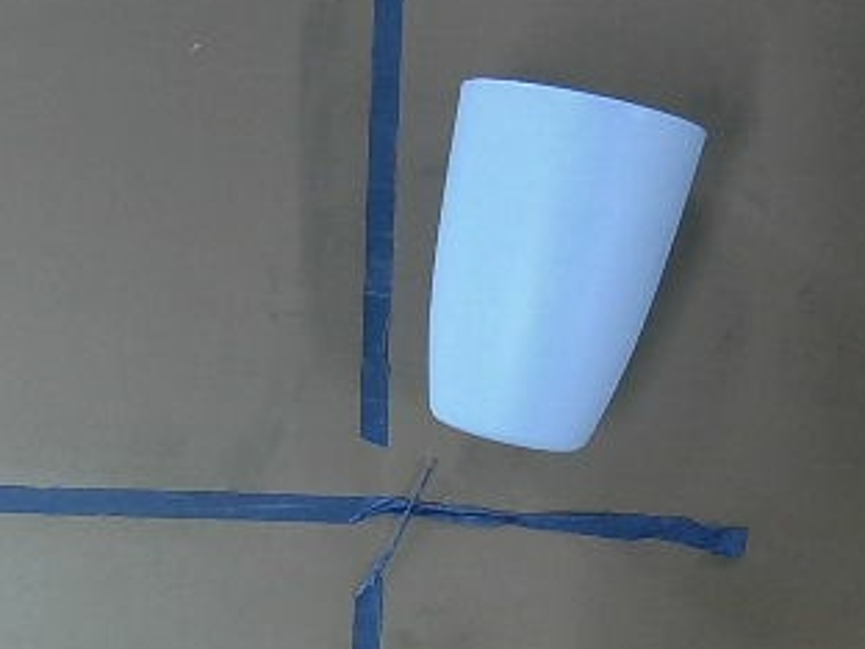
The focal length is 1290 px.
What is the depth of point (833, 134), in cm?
45.1
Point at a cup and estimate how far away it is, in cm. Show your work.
Position in the image: (566, 181)
Opposite edges: (512, 441), (587, 94)
Size in the image = √((587 − 512)² + (441 − 94)²) = 355 px
True size ≈ 10.6 cm
Distance from the camera = focal length × true size ÷ size in the image = 1290 × 10.6 ÷ 355 = 38.5 cm
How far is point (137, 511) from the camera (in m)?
0.463
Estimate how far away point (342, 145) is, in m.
0.451
